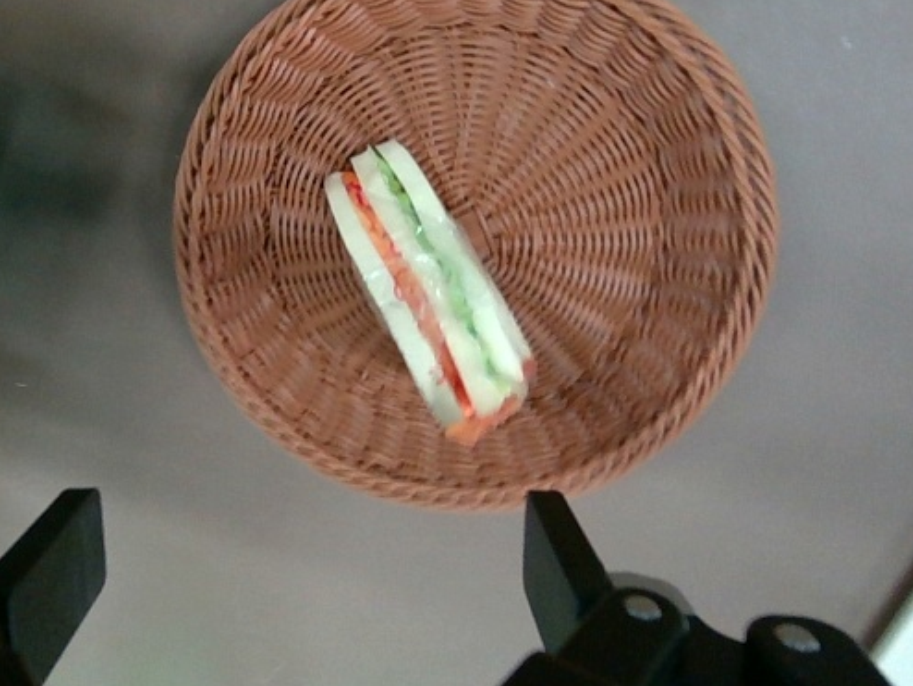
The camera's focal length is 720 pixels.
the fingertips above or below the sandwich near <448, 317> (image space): Below.
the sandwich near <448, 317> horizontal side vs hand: Right.
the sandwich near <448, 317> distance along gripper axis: 0.15 meters.
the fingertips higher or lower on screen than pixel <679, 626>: Higher.
